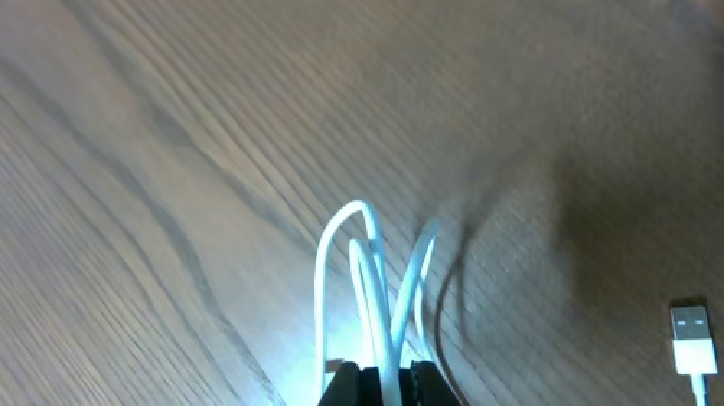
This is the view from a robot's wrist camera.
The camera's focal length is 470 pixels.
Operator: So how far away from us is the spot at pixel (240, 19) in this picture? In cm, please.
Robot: 25.9 centimeters
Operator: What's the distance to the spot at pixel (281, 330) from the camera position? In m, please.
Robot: 0.235 meters
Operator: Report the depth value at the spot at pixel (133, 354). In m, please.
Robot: 0.265 meters
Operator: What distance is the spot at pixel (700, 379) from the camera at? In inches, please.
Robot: 6.8 inches
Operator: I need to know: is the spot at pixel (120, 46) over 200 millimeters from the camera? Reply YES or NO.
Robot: YES
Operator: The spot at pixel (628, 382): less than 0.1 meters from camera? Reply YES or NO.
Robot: NO
